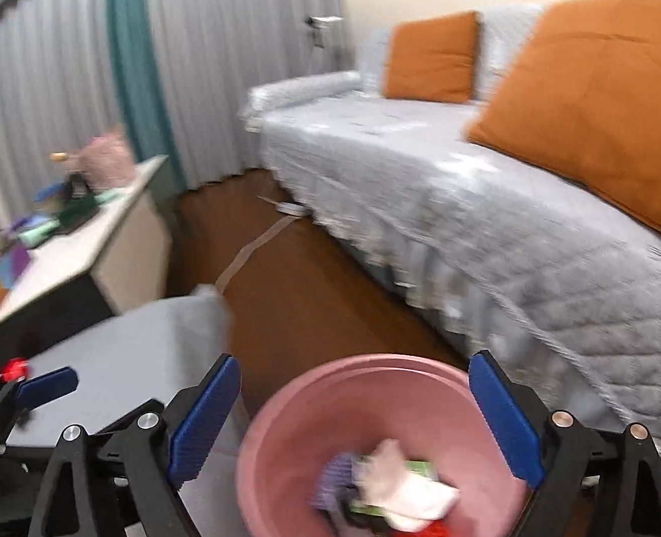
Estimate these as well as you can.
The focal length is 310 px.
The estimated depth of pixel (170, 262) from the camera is 1212 mm.
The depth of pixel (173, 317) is 387 mm.
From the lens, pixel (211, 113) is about 1847 mm away.
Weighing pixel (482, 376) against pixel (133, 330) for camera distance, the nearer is pixel (482, 376).
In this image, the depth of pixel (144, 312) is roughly 398 mm.
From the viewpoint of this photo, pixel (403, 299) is 783 mm away.
